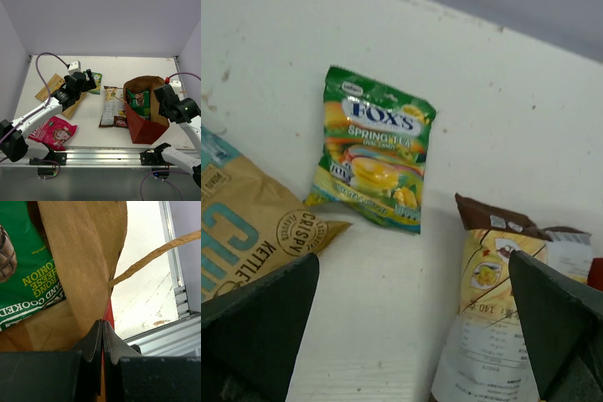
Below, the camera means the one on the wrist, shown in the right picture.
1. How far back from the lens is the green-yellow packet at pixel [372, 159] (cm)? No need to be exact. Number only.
35
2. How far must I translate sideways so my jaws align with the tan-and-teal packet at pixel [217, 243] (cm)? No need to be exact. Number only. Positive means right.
-17
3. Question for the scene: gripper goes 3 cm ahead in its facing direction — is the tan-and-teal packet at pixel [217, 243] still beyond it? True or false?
true
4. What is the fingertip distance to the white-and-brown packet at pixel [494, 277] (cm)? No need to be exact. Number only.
17
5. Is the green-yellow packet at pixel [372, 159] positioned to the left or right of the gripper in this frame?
left
